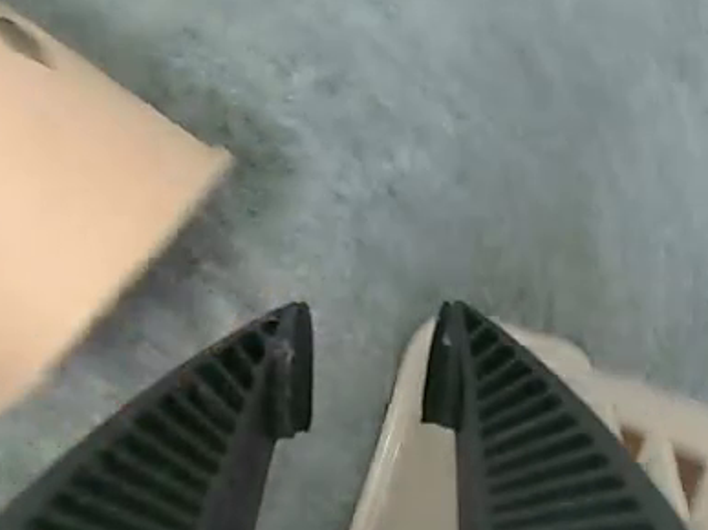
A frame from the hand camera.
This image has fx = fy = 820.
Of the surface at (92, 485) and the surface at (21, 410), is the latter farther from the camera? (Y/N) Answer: Y.
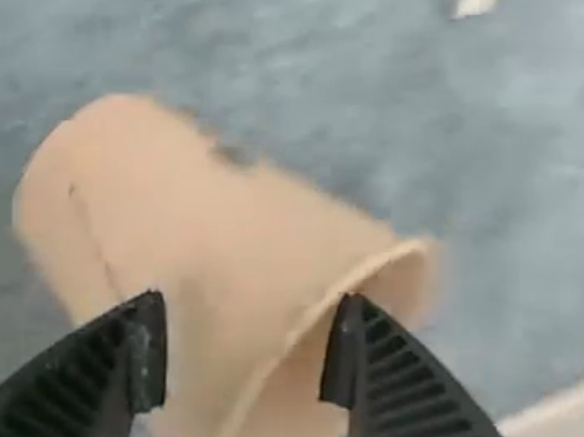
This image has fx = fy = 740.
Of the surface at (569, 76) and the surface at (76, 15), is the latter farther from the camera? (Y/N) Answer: N.
